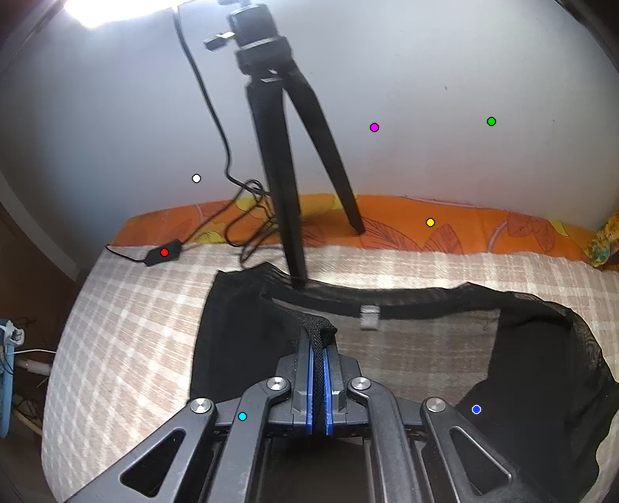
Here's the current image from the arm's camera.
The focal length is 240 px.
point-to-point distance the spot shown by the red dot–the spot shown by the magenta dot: 278 millimetres
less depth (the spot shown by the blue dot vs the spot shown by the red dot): the spot shown by the blue dot
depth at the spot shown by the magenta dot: 178 millimetres
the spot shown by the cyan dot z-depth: 57 millimetres
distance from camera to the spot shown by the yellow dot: 219 millimetres
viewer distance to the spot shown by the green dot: 133 millimetres
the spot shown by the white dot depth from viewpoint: 275 millimetres
